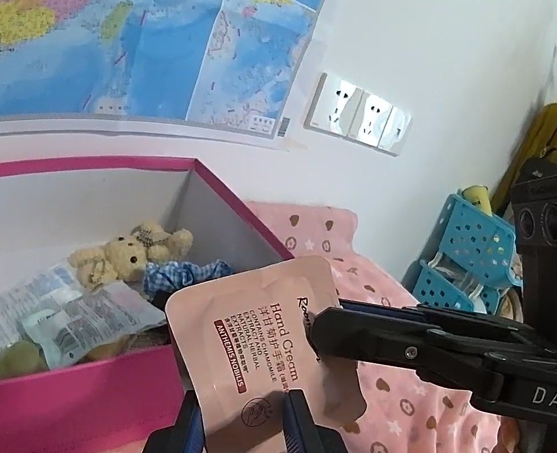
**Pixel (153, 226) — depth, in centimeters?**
35.9 cm

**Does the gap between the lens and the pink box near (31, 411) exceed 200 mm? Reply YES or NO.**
NO

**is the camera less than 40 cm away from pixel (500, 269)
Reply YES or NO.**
NO

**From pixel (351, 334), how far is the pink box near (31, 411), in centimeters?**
14.4 cm

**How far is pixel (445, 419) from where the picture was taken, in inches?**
11.5 in

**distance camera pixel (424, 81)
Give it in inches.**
22.2 in

